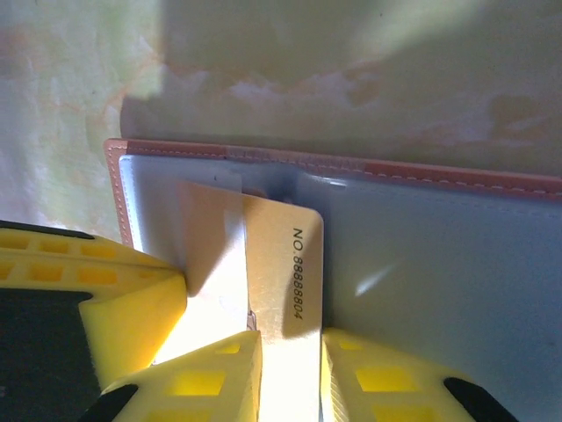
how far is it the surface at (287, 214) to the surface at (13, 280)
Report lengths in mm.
68 mm
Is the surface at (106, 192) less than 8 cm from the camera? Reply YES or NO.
NO
